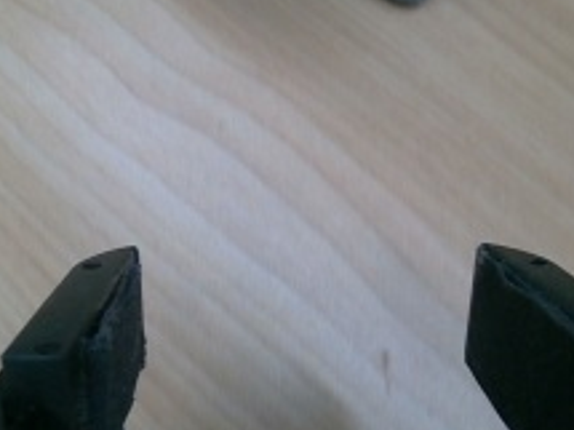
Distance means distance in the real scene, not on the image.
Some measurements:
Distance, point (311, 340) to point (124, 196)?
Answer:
6.0 cm
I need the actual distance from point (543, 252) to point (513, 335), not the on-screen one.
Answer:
8.7 cm
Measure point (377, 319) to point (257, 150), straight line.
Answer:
5.6 cm
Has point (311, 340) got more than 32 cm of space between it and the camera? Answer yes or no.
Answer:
no
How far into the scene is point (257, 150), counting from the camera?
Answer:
16.1 cm
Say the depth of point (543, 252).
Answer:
16.4 cm
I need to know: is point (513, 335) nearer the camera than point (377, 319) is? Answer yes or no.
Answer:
yes
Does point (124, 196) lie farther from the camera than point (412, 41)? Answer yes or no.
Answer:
no
